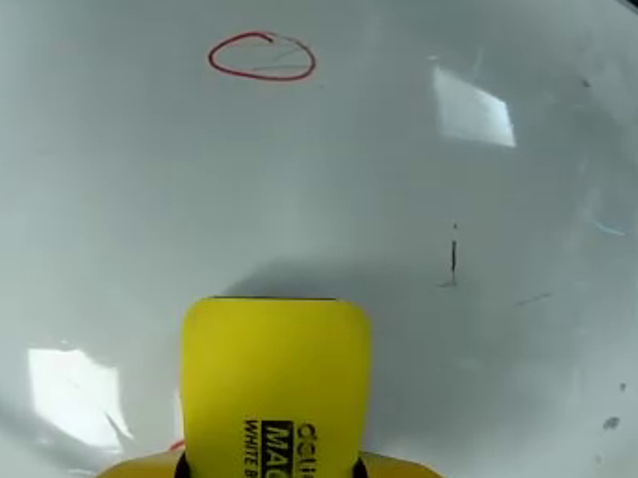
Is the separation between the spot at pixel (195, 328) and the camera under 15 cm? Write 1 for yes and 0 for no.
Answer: 1
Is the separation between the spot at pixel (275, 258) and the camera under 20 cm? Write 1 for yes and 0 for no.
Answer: 1
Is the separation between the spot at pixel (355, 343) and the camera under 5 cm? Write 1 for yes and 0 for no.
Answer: 0
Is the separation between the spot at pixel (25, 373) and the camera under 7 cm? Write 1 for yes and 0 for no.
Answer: 0
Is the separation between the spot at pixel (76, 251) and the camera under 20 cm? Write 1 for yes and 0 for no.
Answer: 1
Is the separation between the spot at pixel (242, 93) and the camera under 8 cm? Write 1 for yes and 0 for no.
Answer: 0
